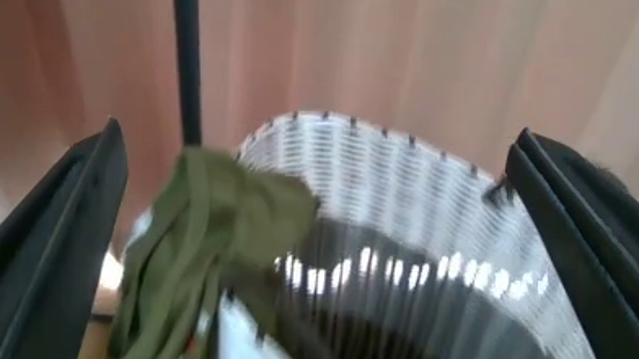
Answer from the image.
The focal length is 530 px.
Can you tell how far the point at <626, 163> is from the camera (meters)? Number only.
0.849

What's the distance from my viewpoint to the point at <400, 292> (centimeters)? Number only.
66.6

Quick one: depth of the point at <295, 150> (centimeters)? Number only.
63.0

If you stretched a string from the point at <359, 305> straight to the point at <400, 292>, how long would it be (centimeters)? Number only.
6.7

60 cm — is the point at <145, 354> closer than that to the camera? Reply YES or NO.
YES

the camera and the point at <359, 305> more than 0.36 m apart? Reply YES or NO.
YES

